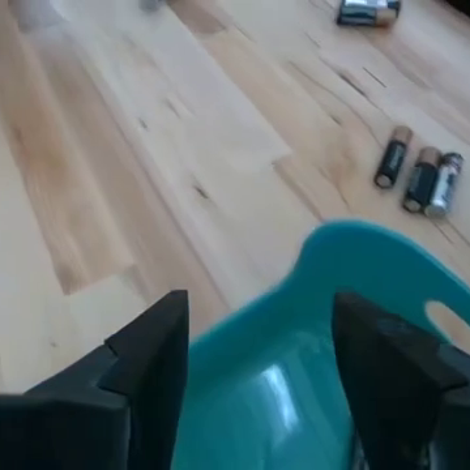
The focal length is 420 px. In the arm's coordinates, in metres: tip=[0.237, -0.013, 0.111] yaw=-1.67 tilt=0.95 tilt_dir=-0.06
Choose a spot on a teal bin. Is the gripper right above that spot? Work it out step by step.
Teal bin: pixel (266, 419)
Spot straight below the gripper: (251, 406)
Error right in the image ≈ 0.008 m
Error up in the image ≈ -0.006 m
Image right, in the arm's axes = (cos(yaw), sin(yaw)) = (cos(-1.67), sin(-1.67)) = (-0.099, -0.995)
Image up, in the arm's axes = (-sin(yaw), cos(yaw)) = (0.995, -0.099)
Move = error right * image right + error up * image up = 0.008 * (-0.099, -0.995) + (-0.006) * (0.995, -0.099) = (-0.007, -0.007) m
New position = tip + move = (0.237, -0.013) + (-0.007, -0.007) = (0.230, -0.020) m
Distance to move = sqrt((-0.007)^2 + (-0.007)^2) = 0.010 m
Lined up (within 0.02 m)? 0.010 < 0.02, so yes
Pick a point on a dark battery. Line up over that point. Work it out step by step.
Dark battery: pixel (426, 169)
Spot straight below the gripper: (251, 406)
Error right in the image ≈ 0.116 m
Error up in the image ≈ 0.139 m
Image right, in the arm's axes = (cos(yaw), sin(yaw)) = (cos(-1.67), sin(-1.67)) = (-0.099, -0.995)
Image up, in the arm's axes = (-sin(yaw), cos(yaw)) = (0.995, -0.099)
Move = error right * image right + error up * image up = 0.116 * (-0.099, -0.995) + 0.139 * (0.995, -0.099) = (0.127, -0.129) m
New position = tip + move = (0.237, -0.013) + (0.127, -0.129) = (0.364, -0.142) m
Distance to move = sqrt(0.127^2 + (-0.129)^2) = 0.181 m
Lined up before moving (within 0.02 m)? 0.181 >= 0.02, so no
